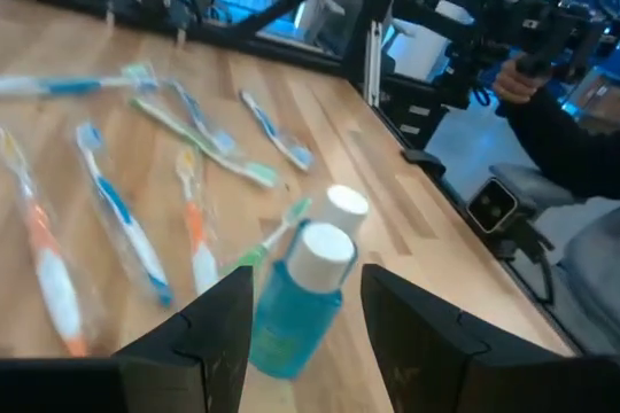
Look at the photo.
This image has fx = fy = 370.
**how wide the white-capped teal bottle at [300, 303] is, in cm? Leave out the unit.**
3.4

**Tell me if the white cap at [323, 254] would slide into a 1 centimeter opening without touching the sides.**
No

**I want to know how far the toothbrush at [87, 133] is from the camera. Measure in cm. Leave out the unit.**
30.1

**how far away is the white cap at [323, 254] from the camera in this shot
Measure in cm. Leave out the unit.**
14.5

